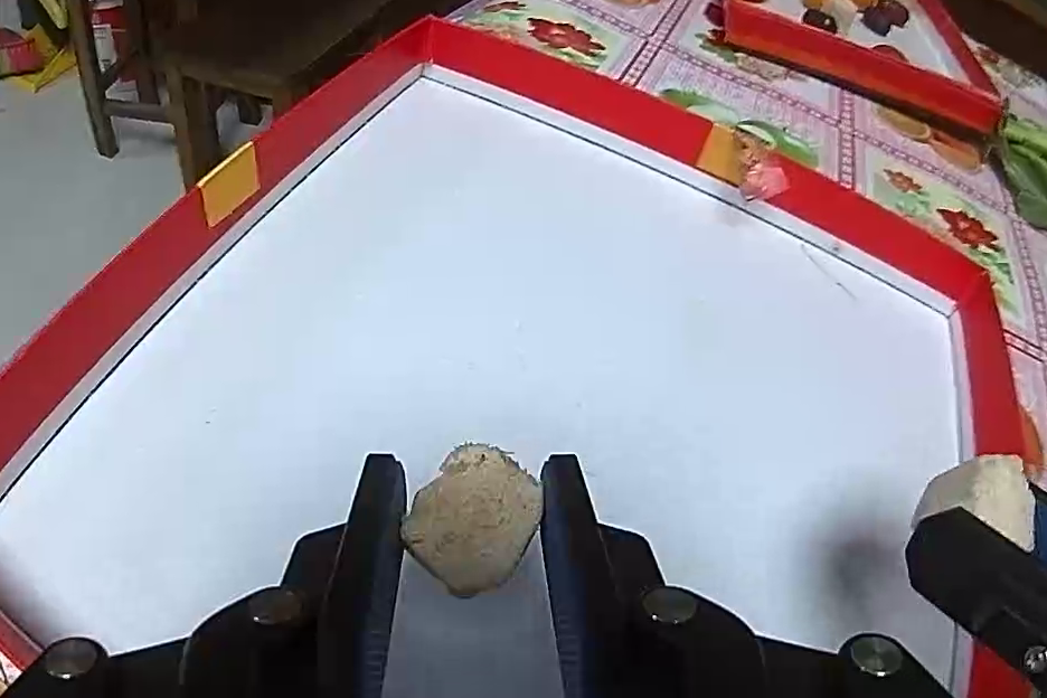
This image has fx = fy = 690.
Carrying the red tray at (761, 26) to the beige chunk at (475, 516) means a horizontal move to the left in the frame.
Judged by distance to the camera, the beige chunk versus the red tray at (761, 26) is closer.
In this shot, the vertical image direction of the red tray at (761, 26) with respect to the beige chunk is up.
